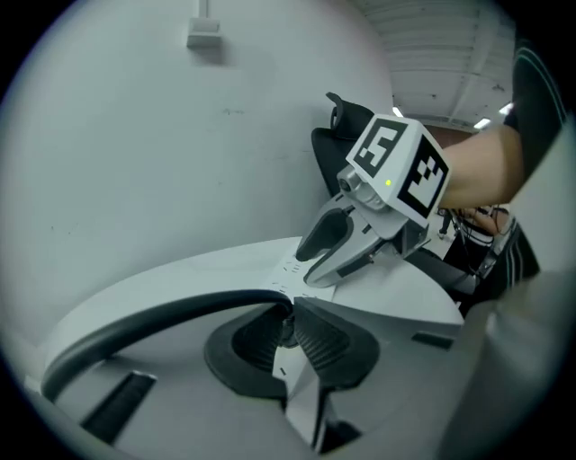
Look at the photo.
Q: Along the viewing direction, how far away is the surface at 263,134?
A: about 366 mm
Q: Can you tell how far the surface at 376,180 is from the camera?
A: about 91 mm
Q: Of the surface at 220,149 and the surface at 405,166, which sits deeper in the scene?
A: the surface at 220,149
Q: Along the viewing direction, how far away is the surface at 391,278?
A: about 192 mm
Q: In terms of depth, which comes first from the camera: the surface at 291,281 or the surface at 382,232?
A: the surface at 382,232
